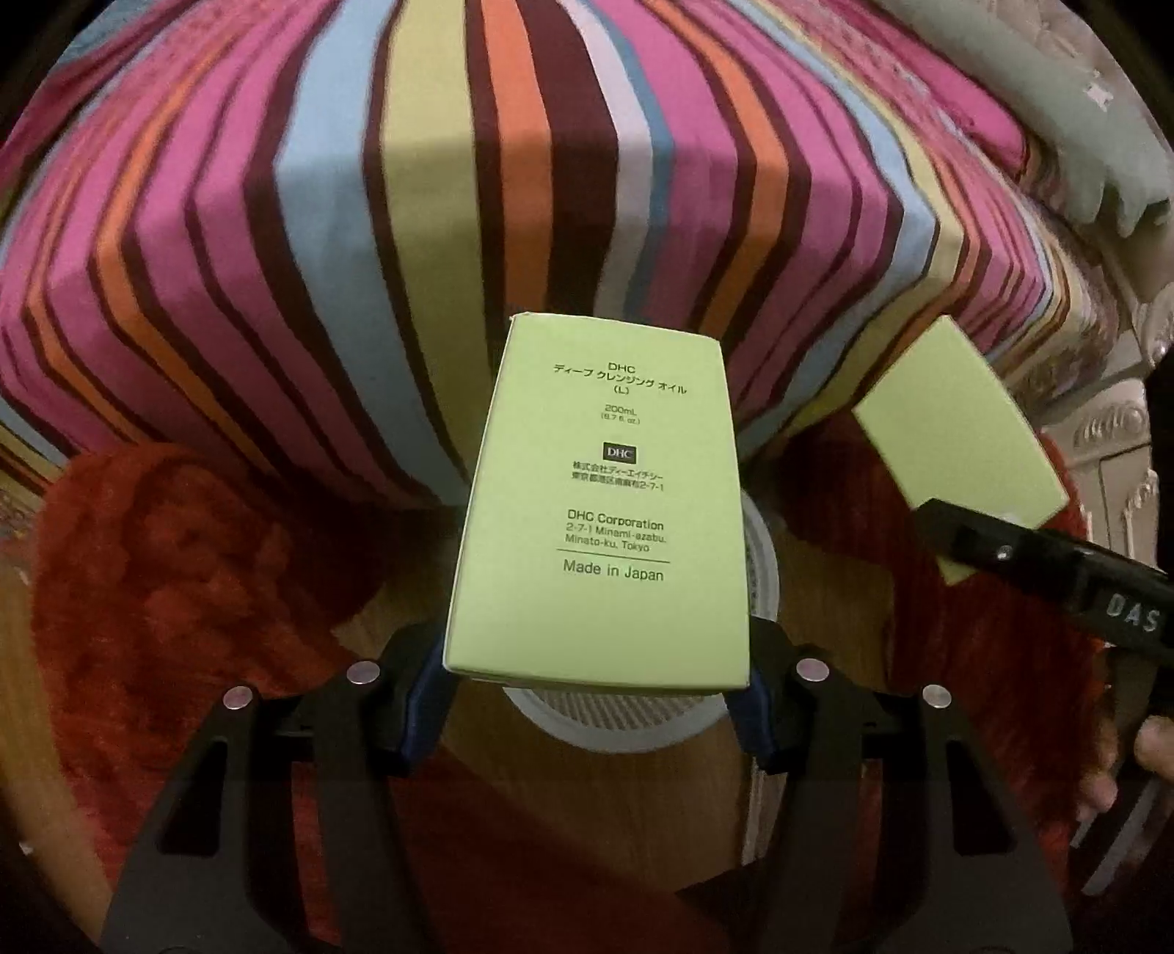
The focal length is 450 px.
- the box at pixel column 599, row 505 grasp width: 52 mm
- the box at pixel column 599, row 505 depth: 82 mm
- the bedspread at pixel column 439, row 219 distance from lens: 127 mm
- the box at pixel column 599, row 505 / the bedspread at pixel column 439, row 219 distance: 114 mm
